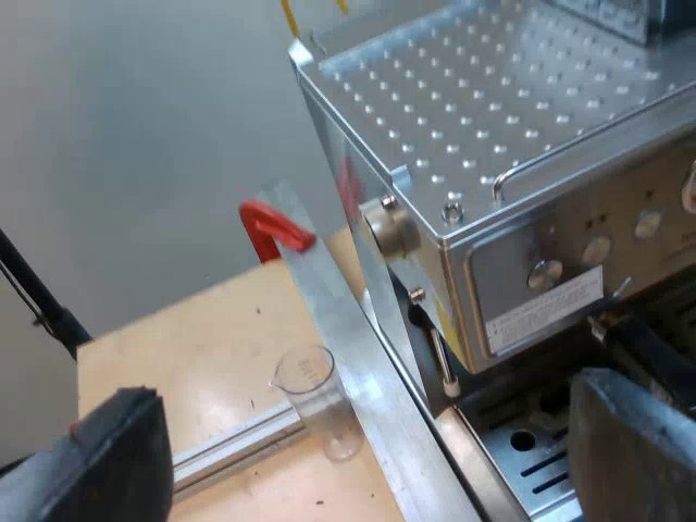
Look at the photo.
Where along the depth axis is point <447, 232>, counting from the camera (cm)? 30 cm.
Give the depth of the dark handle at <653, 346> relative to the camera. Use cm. 37 cm.
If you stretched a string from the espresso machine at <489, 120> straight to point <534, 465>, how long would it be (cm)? 27 cm.
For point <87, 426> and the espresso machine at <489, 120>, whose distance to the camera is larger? The espresso machine at <489, 120>.
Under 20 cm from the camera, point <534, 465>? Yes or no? No.
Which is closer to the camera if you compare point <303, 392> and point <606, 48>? Point <606, 48>.
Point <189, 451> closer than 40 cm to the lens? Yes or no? No.
